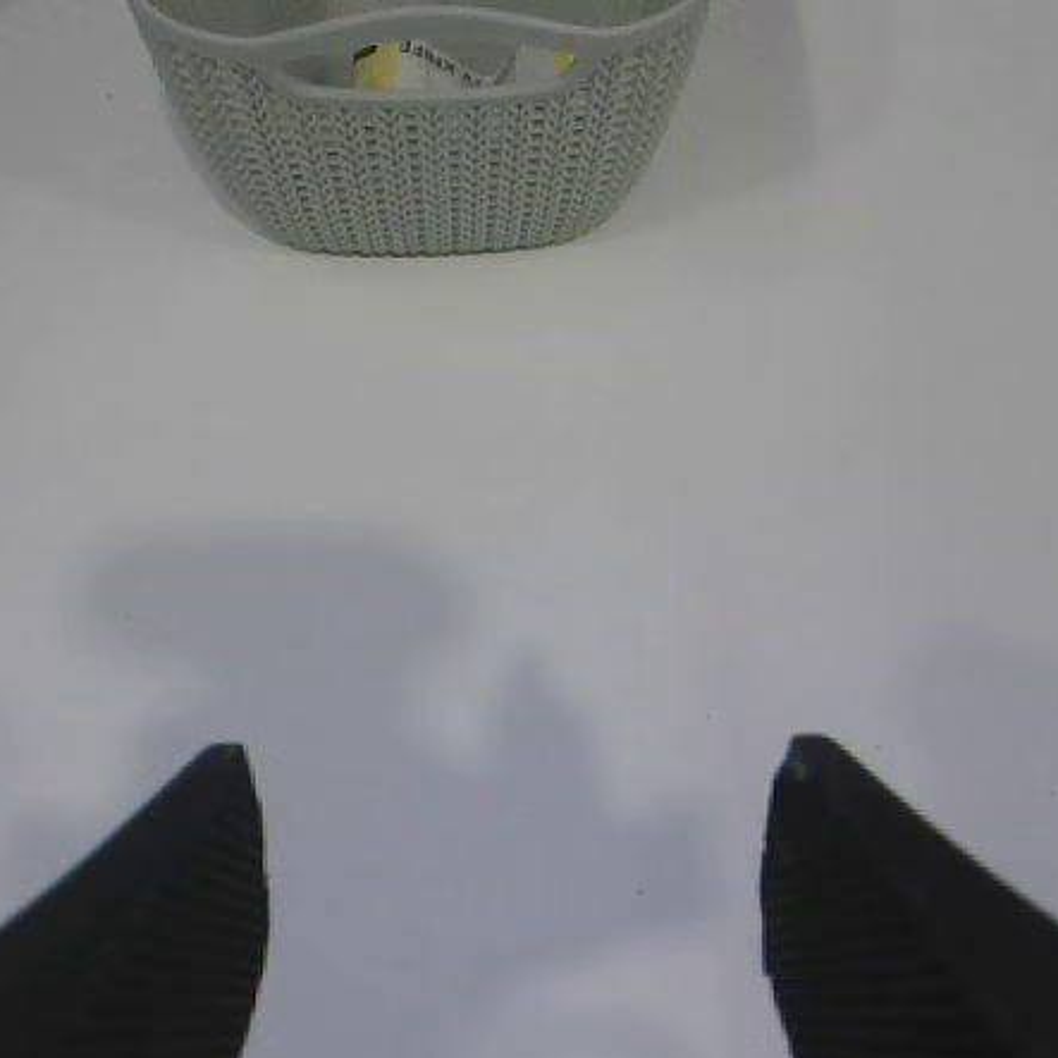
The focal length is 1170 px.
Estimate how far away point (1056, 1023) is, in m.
0.070
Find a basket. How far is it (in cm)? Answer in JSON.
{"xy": [342, 168], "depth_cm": 31.0}
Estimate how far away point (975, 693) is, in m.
0.301
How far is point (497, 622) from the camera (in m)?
0.307
